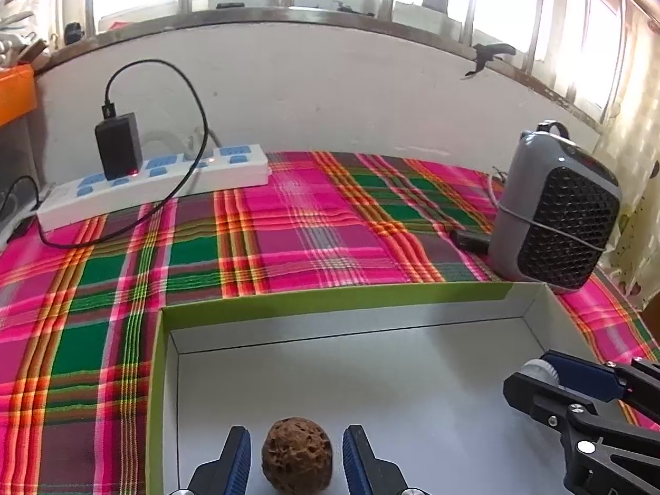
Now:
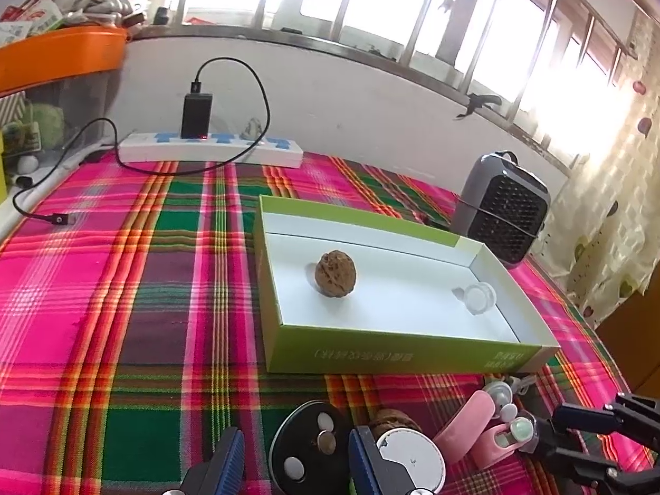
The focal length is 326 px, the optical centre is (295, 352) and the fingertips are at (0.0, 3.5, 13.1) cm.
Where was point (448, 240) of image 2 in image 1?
[492, 292]
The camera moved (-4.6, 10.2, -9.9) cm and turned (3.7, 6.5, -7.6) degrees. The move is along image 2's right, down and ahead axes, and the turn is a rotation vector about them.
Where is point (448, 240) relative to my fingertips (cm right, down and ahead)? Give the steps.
Same point in image 1: (492, 292)
Lens distortion: too large to triangulate
Estimated depth ≈ 28.3 cm
Right of the camera ≈ 15.0 cm
Down from the camera ≈ -11.1 cm
From the fingertips = (right, down, depth) − fingertips = (15.0, -11.1, 28.3) − (0.0, 3.5, 13.1) = (15.0, -14.6, 15.2) cm
Between the fingers? no
